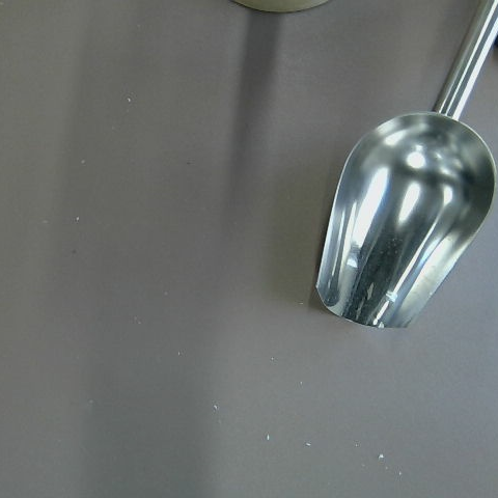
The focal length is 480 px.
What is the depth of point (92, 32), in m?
0.356
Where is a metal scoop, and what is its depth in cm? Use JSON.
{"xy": [413, 196], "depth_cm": 32.4}
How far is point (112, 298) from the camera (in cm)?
34.8
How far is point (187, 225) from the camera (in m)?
0.348
